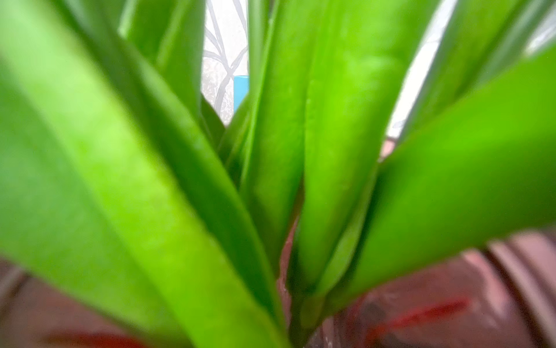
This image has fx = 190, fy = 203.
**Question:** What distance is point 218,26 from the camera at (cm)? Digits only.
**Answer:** 56.8

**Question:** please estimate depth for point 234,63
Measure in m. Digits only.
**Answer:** 0.630

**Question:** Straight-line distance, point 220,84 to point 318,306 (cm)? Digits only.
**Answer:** 66.4

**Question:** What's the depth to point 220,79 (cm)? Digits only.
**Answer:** 62.0

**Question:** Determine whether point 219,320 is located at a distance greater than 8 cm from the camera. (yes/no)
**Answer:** no

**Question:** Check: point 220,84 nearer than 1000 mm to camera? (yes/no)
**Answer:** yes

